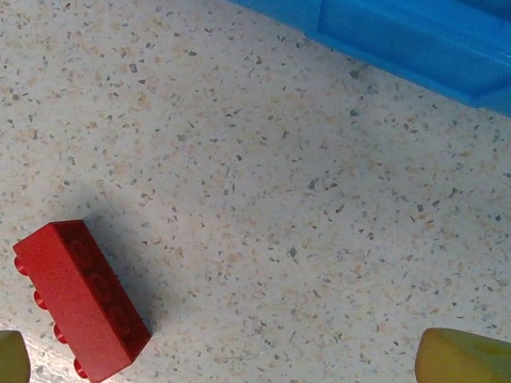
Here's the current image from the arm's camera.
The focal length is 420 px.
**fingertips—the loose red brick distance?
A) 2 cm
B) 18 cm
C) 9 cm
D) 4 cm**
C

